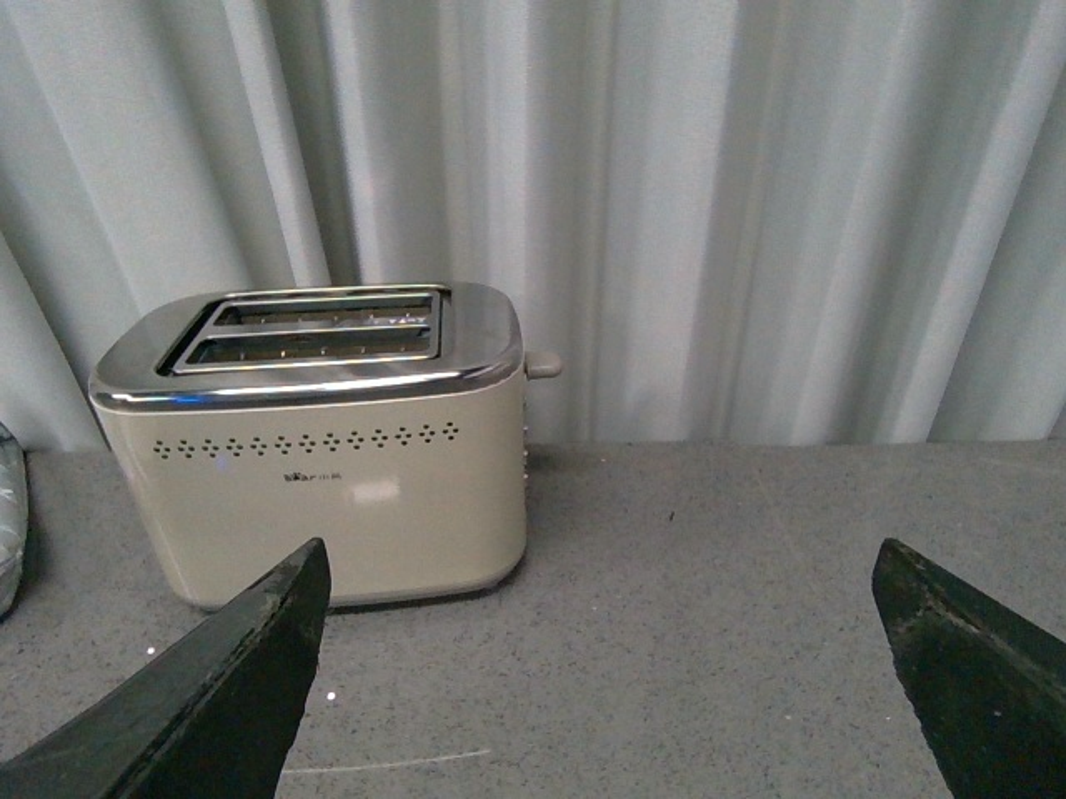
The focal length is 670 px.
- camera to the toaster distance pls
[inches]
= 14.3
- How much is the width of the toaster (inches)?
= 9.1
